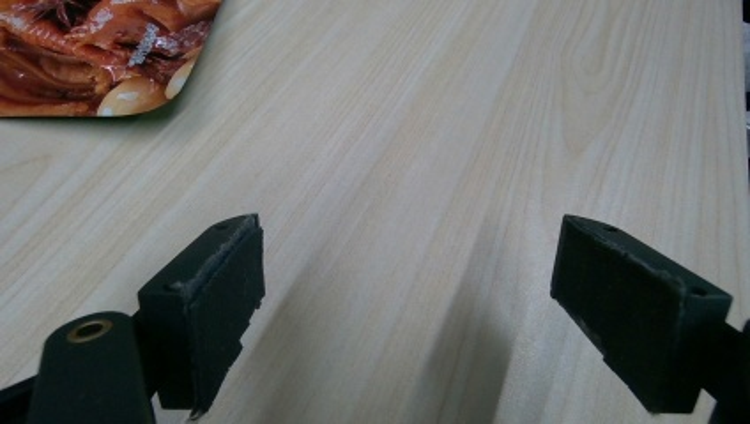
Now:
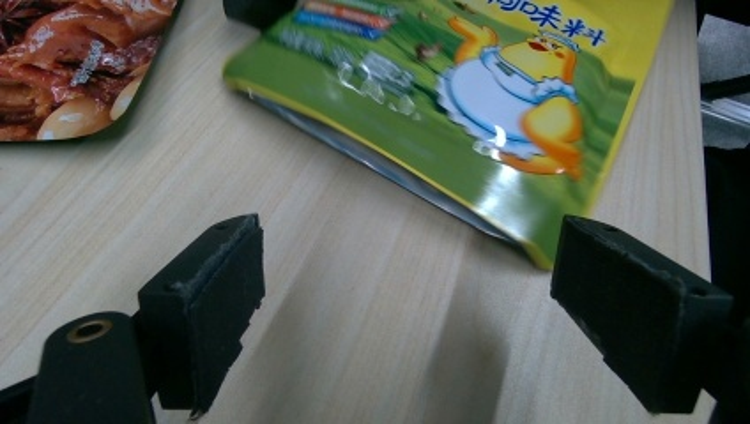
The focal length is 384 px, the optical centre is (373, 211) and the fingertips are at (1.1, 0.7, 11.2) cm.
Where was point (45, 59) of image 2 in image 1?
[104, 40]
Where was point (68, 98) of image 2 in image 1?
[125, 77]
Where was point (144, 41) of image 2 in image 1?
[195, 26]
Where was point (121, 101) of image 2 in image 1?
[175, 81]
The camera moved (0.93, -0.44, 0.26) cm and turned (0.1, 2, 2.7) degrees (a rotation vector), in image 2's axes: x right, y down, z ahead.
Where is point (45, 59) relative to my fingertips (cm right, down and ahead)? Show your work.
In image 1: (104, 40)
Lens distortion: small
Corrected for the turn = (104, 40) rotated by (-0.1, -2, -2.7) degrees = (76, 50)
Parallax in x = 76 - 45 = 31 px
Pixels from centre = 76 - 373 = -297 px
Depth = (focal length · move right - pixels from centre · move ahead) / parallax = (384 · 0.93 - (-297) · 0.26) / 31 = (357.12 - (-77.22)) / 31 = 434.34 / 31 = 14.0 cm
Right of the camera ≈ -12.1 cm
Down from the camera ≈ -5.6 cm
Offset = (right, down, depth) - fingertips = (-12.1, -5.6, 14.0) - (1.1, 0.7, 11.2) = (-13.2, -6.3, 2.8) cm
If I closed now, would that point be between the fingertips? no
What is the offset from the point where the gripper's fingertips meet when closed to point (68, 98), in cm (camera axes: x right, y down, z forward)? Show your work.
In image 1: (125, 77)
Lens distortion: small
Corrected for the turn = (125, 77) rotated by (-0.1, -2, -2.7) degrees = (99, 87)
Parallax in x = 99 - 68 = 31 px
Pixels from centre = 99 - 373 = -274 px
Depth = (focal length · move right - pixels from centre · move ahead) / parallax = (384 · 0.93 - (-274) · 0.26) / 31 = (357.12 - (-71.24)) / 31 = 428.36 / 31 = 13.8 cm
Right of the camera = (x - centre x) · depth / focal length = (68 - 373) · 13.8 / 384 = -11.0 cm
Down from the camera = (y - centre y) · depth / focal length = (98 - 211) · 13.8 / 384 = -4.1 cm
Offset = (right, down, depth) - fingertips = (-11.0, -4.1, 13.8) - (1.1, 0.7, 11.2) = (-12.1, -4.8, 2.6) cm
If I closed now, would that point be between the fingertips? no
